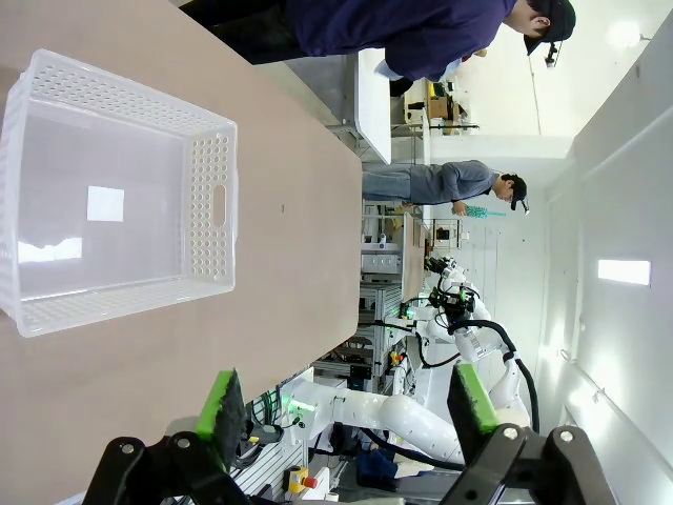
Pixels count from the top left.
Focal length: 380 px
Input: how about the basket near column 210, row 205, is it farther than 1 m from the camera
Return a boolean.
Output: False
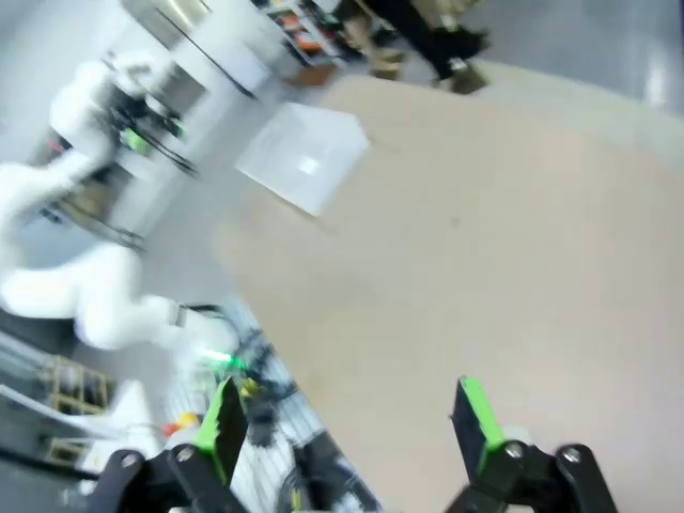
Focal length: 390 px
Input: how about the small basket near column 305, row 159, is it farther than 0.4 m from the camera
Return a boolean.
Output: True
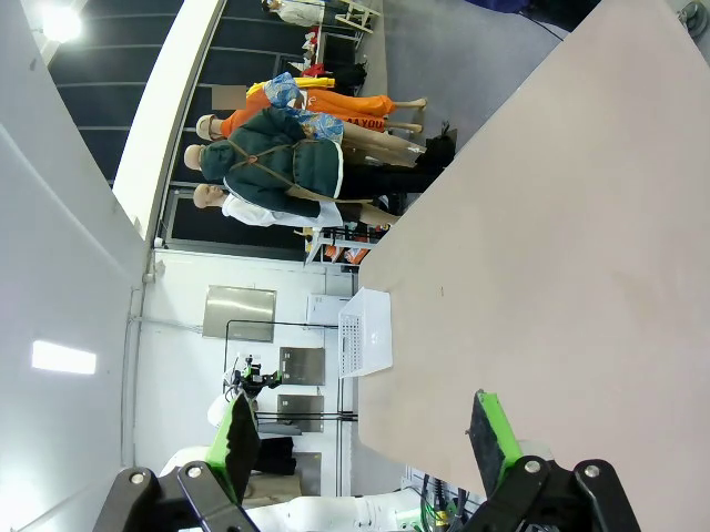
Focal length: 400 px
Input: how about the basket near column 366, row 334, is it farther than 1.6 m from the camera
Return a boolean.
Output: False
